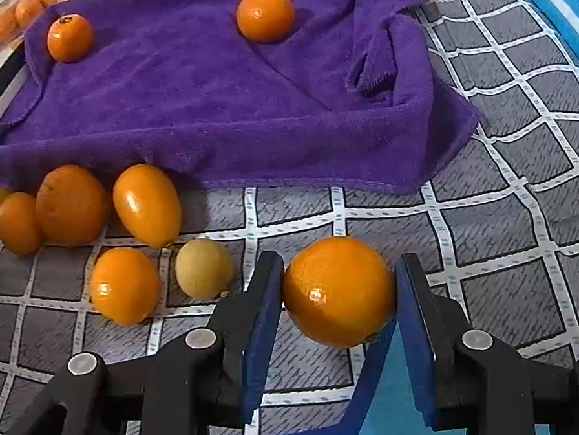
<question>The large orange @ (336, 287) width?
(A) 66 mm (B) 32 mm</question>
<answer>B</answer>
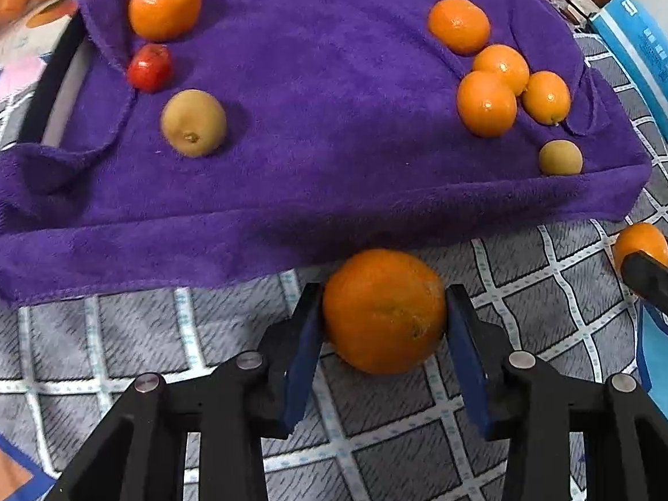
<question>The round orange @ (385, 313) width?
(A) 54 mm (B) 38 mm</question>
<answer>B</answer>
